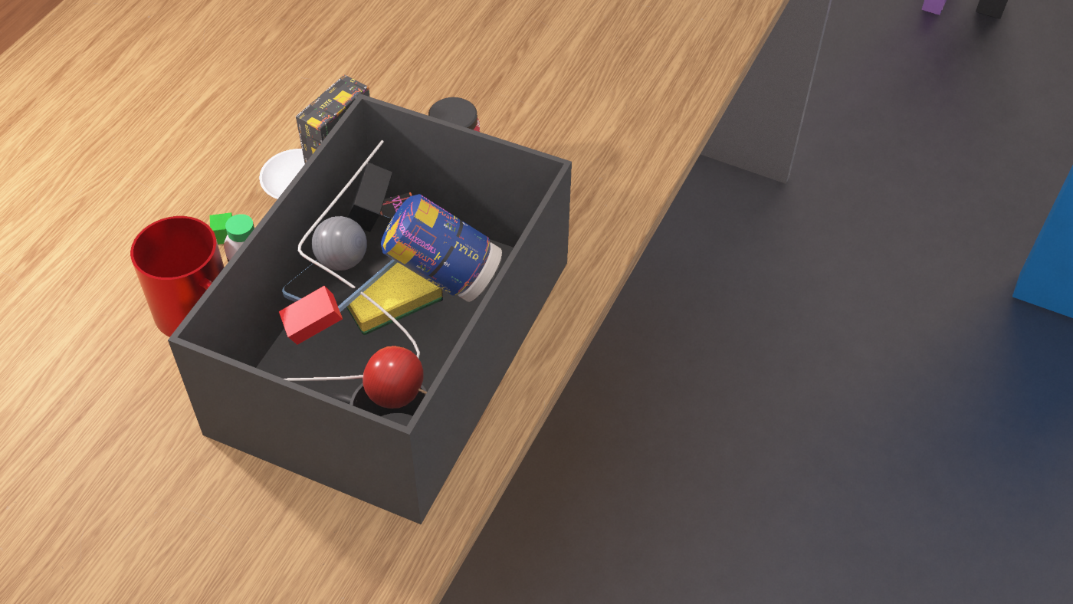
How far is the jar near (441, 248) from where the picture was taken? A rough figure will do. 1.3 m.
Is the separation between the surface at (91, 22) and the camera under 3 m? Return a boolean. True
the surface at (755, 260) or the mug near (172, 258) nearer to camera The mug near (172, 258).
How much farther off is the surface at (120, 37) than the surface at (382, 351)? A rough figure will do. 0.5 m.
Range to the box near (369, 196)? A rough figure will do. 1.4 m.
Report the depth value at the surface at (342, 84). A rough figure will do. 1.4 m.
